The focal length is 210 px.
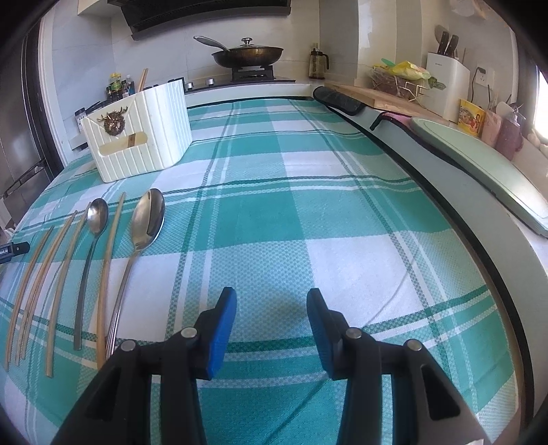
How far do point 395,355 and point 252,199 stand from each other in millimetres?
180

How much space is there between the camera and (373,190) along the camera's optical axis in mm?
214

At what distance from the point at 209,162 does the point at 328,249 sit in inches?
8.21

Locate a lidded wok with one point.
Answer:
[247,55]

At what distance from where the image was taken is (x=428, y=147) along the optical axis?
7.13 inches

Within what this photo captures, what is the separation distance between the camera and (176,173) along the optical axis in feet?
0.857

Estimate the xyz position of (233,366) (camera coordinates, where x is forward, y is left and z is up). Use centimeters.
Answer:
(10.3, 2.1, -7.4)

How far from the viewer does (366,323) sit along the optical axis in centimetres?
11.6

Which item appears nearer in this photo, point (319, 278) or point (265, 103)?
point (319, 278)

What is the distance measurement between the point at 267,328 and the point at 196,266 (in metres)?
0.072

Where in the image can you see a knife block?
(445, 85)

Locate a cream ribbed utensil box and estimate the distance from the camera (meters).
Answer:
(136,136), 0.227 meters

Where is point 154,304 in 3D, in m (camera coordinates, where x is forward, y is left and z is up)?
(0.129, 0.083, -0.049)

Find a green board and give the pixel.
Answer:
[480,164]

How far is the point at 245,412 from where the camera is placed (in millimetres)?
83

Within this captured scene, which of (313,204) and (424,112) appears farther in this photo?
(424,112)

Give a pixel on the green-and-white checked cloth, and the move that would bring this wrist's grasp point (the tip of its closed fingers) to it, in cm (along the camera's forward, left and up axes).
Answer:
(308,219), offset (5.4, -3.2, 5.2)

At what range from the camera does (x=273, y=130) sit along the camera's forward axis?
35.7 centimetres

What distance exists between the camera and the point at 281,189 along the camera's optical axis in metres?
0.218

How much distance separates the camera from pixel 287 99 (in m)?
0.613

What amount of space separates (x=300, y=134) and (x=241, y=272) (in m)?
0.292

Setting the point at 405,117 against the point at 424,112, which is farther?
the point at 424,112
